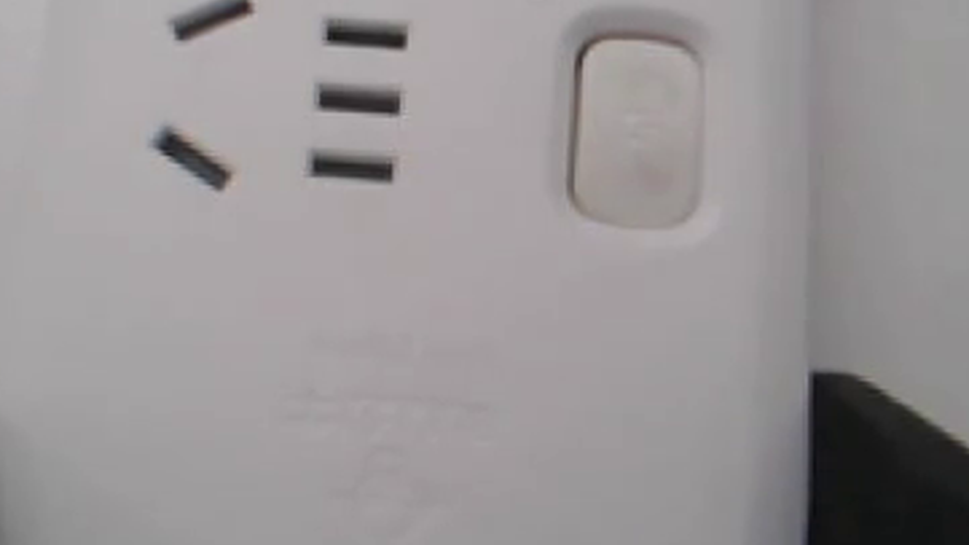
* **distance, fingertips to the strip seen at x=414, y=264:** 1.0in
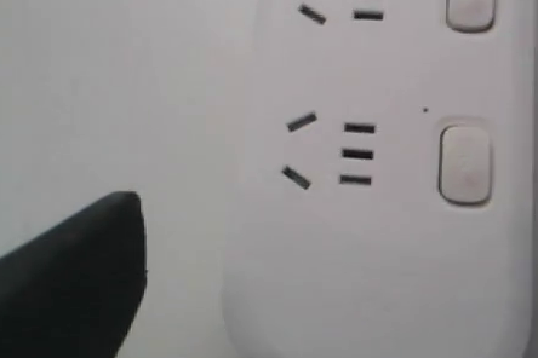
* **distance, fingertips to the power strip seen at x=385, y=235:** 0.6in
